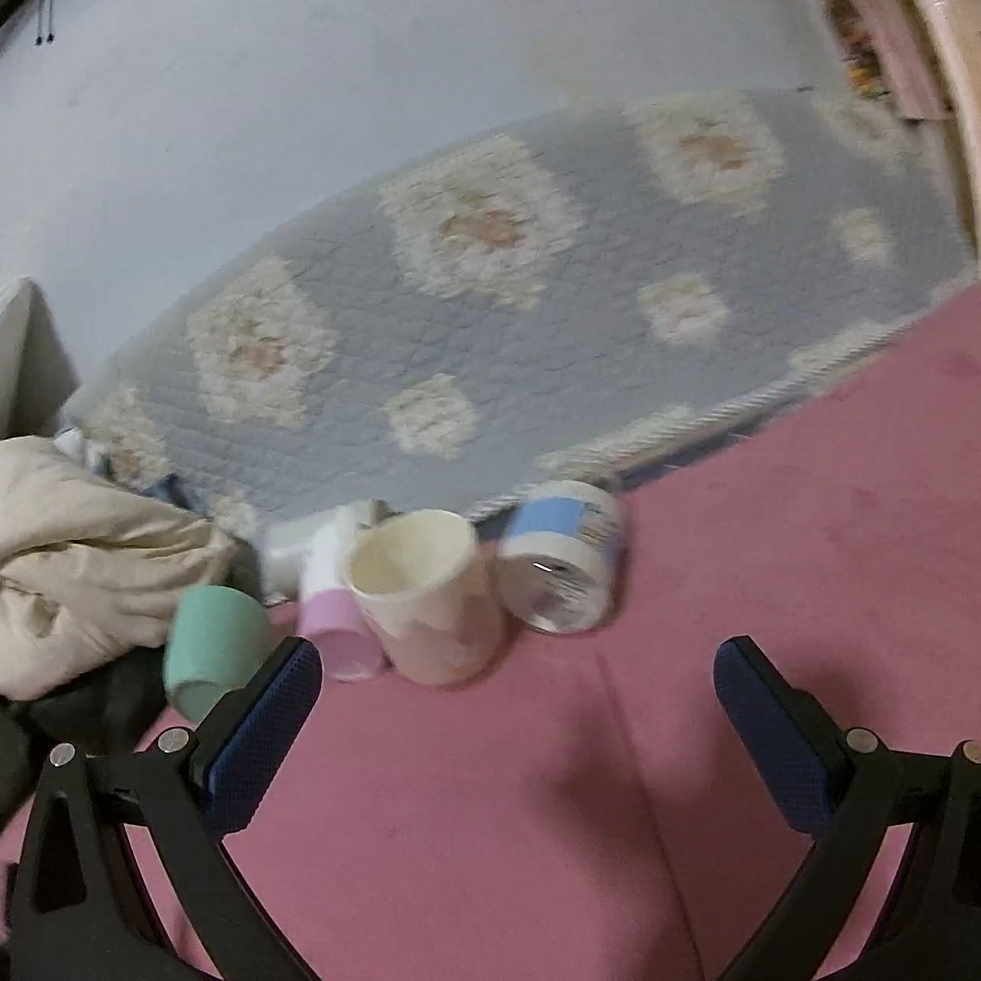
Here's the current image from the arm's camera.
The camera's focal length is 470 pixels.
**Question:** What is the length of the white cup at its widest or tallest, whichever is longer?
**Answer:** It's 0.113 m long.

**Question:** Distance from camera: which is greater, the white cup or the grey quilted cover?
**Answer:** The grey quilted cover, I'd say.

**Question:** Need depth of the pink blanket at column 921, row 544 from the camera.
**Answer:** The depth is 0.212 m.

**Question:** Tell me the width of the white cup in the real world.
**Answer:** That'd be about 0.076 m.

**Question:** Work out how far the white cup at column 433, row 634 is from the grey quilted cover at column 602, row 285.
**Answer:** I'd say 0.379 m.

